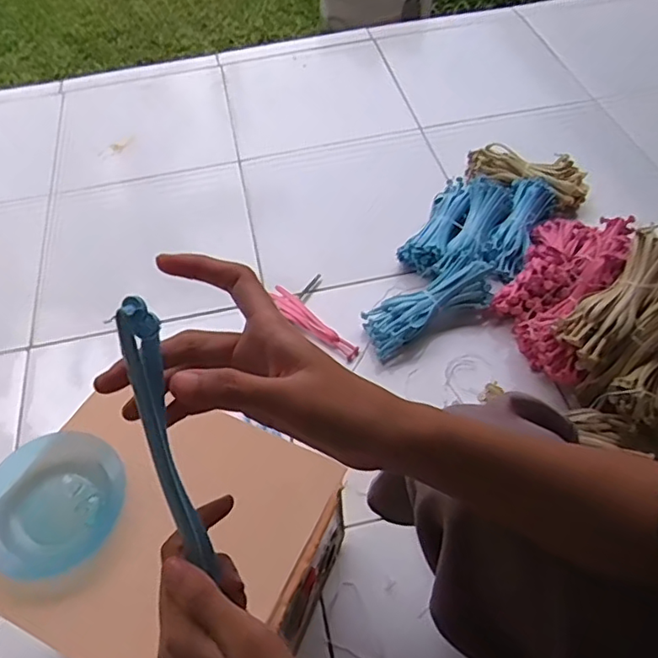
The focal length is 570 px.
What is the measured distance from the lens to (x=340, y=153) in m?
1.18

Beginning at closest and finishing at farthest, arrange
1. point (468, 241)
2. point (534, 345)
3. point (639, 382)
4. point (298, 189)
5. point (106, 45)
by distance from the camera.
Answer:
point (639, 382) → point (534, 345) → point (468, 241) → point (298, 189) → point (106, 45)

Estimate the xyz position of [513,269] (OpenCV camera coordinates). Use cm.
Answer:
(29.7, -9.6, 93.1)

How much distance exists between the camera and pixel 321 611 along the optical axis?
0.68 metres

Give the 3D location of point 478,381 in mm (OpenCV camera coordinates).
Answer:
(217, 76, 837)

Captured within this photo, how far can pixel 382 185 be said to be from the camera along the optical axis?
1.20m

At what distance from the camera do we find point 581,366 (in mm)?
752

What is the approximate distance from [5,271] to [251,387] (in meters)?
1.08

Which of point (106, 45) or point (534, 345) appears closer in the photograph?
point (534, 345)

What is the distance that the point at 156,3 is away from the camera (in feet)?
6.72

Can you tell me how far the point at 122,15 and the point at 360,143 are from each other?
1.29m

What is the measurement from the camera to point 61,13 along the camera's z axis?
2.01m

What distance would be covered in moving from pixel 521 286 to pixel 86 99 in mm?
1044

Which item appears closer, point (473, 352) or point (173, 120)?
point (473, 352)

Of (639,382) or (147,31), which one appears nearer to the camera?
(639,382)

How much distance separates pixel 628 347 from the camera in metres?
0.73

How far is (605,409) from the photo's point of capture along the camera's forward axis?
76.2 centimetres

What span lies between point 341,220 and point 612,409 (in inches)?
28.74

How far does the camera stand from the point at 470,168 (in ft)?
3.52

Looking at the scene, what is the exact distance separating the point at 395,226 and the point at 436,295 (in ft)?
1.43

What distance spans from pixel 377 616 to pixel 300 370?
52.7 cm

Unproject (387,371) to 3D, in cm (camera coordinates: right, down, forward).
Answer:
(9.0, 6.4, 87.9)

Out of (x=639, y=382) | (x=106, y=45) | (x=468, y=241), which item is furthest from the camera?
(x=106, y=45)
